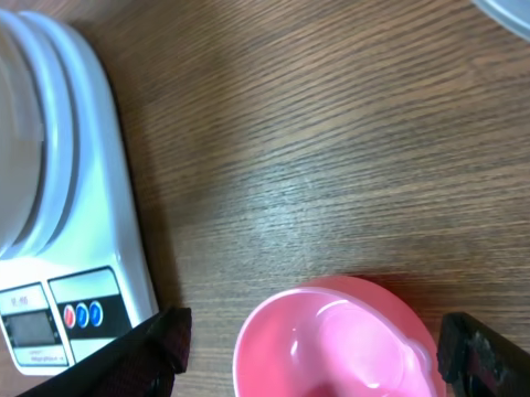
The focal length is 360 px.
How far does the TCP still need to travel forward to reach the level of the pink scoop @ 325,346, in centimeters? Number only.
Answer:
3.5
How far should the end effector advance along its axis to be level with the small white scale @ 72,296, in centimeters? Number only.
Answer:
8.7
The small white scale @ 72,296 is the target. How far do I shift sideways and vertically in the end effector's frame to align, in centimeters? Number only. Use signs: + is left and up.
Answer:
[13.8, -6.3]
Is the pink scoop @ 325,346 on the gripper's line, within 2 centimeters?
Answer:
no
